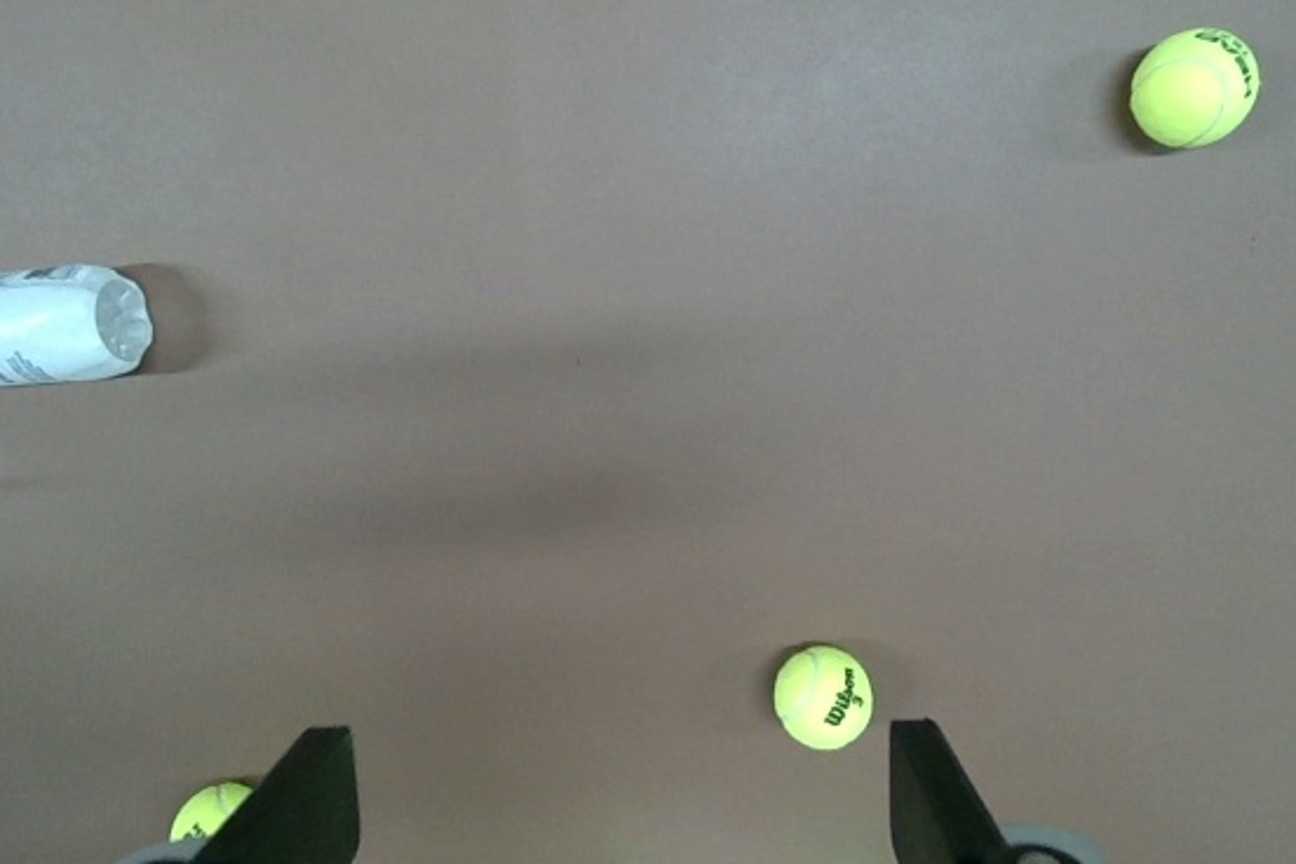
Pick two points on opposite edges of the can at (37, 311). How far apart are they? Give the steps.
Real size ~ 7.0 cm
Edges: (34, 270), (43, 383)
Size in pixels = sqrt((43 - 34)**2 + (383 - 270)**2) = 113 px
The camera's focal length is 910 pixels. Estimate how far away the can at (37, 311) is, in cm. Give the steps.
Depth = focal length * real size / size in pixels = 910 * 7.0 / 113 = 56.4 cm
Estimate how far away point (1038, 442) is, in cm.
61.8
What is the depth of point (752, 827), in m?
0.699
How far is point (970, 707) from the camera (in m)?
0.667
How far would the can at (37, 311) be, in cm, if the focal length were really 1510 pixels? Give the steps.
Depth = focal length * real size / size in pixels = 1510 * 7.0 / 113 = 93.5 cm
